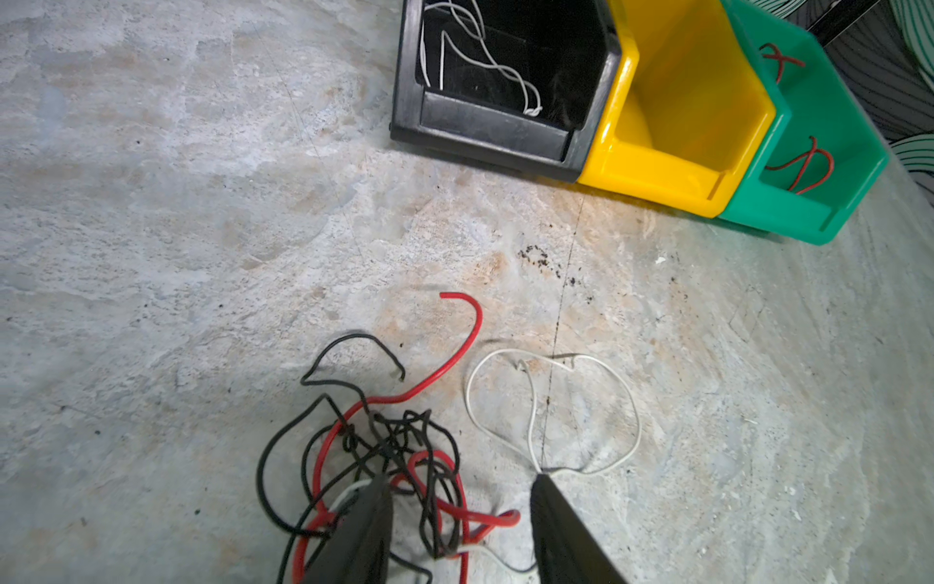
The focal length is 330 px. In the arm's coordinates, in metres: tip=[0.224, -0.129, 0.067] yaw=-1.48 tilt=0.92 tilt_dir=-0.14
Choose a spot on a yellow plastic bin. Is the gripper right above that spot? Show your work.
Yellow plastic bin: pixel (689, 114)
Going straight down, the gripper lands at: (422, 480)
Error right in the image ≈ 0.203 m
Error up in the image ≈ 0.242 m
Image right, in the arm's axes = (cos(yaw), sin(yaw)) = (cos(-1.48), sin(-1.48)) = (0.091, -0.996)
Image up, in the arm's axes = (-sin(yaw), cos(yaw)) = (0.996, 0.091)
Move = error right · image right + error up · image up = 0.203 · (0.091, -0.996) + 0.242 · (0.996, 0.091) = (0.260, -0.180) m
Goal = tip + move = (0.224, -0.129) + (0.260, -0.180) = (0.484, -0.309) m
Length of the move = √(0.260² + (-0.180)²) = 0.316 m
Lined up (within 0.02 m)? 0.316 ≥ 0.02, so no
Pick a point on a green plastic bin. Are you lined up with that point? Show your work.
Green plastic bin: pixel (809, 215)
Going straight down, the gripper lands at: (422, 480)
Error right in the image ≈ 0.296 m
Error up in the image ≈ 0.168 m
Image right, in the arm's axes = (cos(yaw), sin(yaw)) = (cos(-1.48), sin(-1.48)) = (0.091, -0.996)
Image up, in the arm's axes = (-sin(yaw), cos(yaw)) = (0.996, 0.091)
Move = error right · image right + error up · image up = 0.296 · (0.091, -0.996) + 0.168 · (0.996, 0.091) = (0.194, -0.280) m
Goal = tip + move = (0.224, -0.129) + (0.194, -0.280) = (0.418, -0.409) m
Length of the move = √(0.194² + (-0.280)²) = 0.341 m
Lined up (within 0.02 m)? 0.341 ≥ 0.02, so no
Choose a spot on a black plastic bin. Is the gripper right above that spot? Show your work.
Black plastic bin: pixel (552, 39)
Going straight down, the gripper lands at: (422, 480)
Error right in the image ≈ 0.083 m
Error up in the image ≈ 0.275 m
Image right, in the arm's axes = (cos(yaw), sin(yaw)) = (cos(-1.48), sin(-1.48)) = (0.091, -0.996)
Image up, in the arm's axes = (-sin(yaw), cos(yaw)) = (0.996, 0.091)
Move = error right · image right + error up · image up = 0.083 · (0.091, -0.996) + 0.275 · (0.996, 0.091) = (0.281, -0.058) m
Goal = tip + move = (0.224, -0.129) + (0.281, -0.058) = (0.505, -0.187) m
Length of the move = √(0.281² + (-0.058)²) = 0.287 m
Lined up (within 0.02 m)? 0.287 ≥ 0.02, so no
